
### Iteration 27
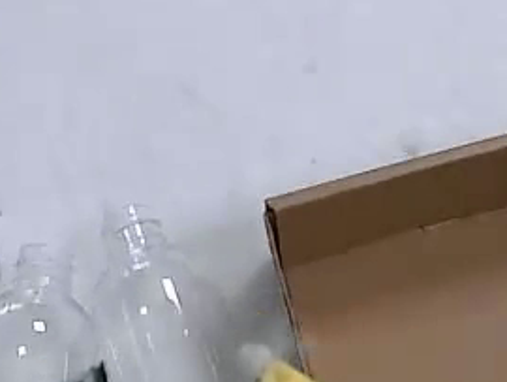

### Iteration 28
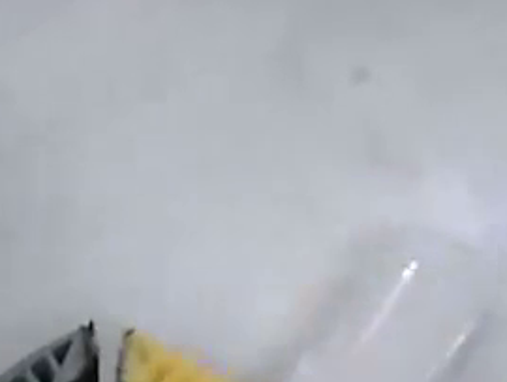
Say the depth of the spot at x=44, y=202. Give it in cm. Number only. 14.5
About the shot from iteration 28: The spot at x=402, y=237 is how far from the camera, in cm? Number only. 14.3
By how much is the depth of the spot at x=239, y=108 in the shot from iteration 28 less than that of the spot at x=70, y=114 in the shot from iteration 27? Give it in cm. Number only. 18.8
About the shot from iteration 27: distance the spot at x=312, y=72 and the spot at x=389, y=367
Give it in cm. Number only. 11.1
